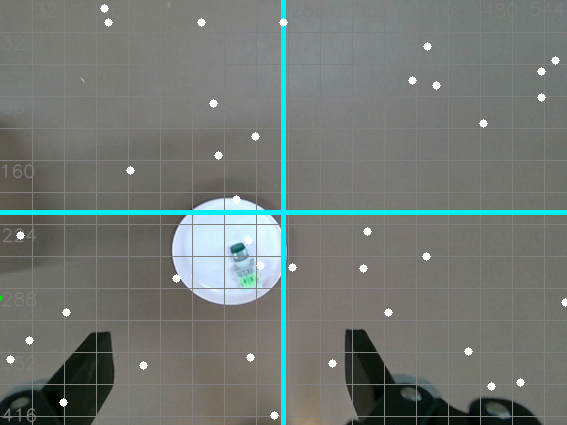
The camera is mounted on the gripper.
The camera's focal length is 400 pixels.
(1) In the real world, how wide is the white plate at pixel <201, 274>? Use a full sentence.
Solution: In reality, the white plate at pixel <201, 274> is 18.7 centimeters wide.
